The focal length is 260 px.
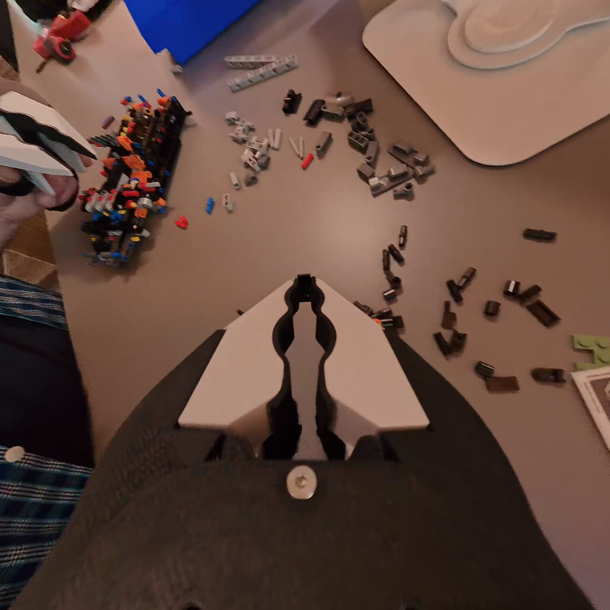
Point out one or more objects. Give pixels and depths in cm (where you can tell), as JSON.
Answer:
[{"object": "assembly", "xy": [132, 185], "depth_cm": 28.0}, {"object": "small black pin", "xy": [303, 288]}]

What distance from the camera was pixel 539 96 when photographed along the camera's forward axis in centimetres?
19.1

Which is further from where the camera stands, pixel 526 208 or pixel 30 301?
pixel 30 301

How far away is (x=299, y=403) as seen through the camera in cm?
19.5

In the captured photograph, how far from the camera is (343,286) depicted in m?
0.207

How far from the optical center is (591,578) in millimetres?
126

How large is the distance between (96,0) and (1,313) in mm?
653

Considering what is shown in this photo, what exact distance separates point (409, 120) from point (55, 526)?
0.453m

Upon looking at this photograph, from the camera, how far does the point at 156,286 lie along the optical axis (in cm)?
27.5

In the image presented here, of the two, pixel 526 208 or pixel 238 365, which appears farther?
pixel 526 208

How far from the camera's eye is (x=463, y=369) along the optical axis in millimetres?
166

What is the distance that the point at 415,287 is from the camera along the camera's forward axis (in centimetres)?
18.9

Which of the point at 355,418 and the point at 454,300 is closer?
the point at 355,418

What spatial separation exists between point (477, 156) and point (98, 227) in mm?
373

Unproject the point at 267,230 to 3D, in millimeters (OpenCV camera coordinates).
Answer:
(-37, -72, 246)

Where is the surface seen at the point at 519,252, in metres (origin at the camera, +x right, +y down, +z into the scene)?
(0.145, -0.035, 0.173)

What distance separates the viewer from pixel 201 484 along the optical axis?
49 millimetres

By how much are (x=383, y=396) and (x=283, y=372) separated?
30mm
